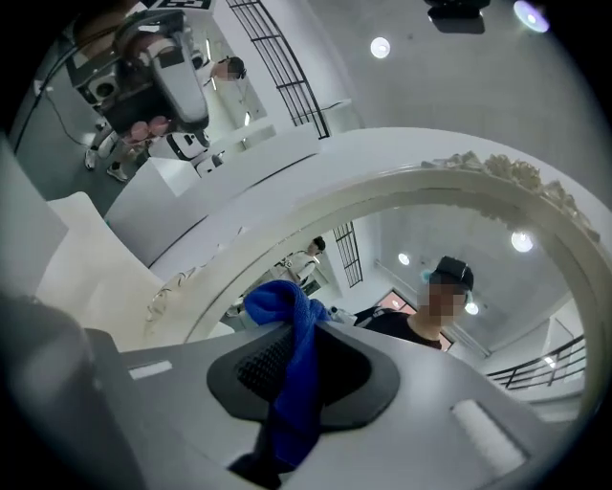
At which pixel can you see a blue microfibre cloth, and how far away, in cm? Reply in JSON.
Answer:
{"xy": [283, 307], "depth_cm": 11.2}

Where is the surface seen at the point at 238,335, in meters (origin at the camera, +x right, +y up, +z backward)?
(-0.039, -0.052, -0.074)

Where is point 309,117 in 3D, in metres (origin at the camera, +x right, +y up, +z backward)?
(0.117, 3.392, -2.971)

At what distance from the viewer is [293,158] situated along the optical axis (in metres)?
1.01

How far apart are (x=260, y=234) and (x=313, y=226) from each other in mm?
92

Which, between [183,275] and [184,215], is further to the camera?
[184,215]

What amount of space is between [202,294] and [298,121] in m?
4.30

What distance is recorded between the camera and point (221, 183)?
911mm

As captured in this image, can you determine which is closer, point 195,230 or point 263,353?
point 263,353

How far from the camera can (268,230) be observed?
240mm

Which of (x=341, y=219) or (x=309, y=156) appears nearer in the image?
(x=341, y=219)

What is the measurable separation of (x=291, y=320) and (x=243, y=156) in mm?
1135

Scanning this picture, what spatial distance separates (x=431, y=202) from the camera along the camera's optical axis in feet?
0.67

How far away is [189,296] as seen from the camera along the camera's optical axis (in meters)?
0.20

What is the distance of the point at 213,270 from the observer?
0.727ft

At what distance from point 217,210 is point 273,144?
2.114 feet

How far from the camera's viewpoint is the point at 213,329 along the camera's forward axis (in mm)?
196

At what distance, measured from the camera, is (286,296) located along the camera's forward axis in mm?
115
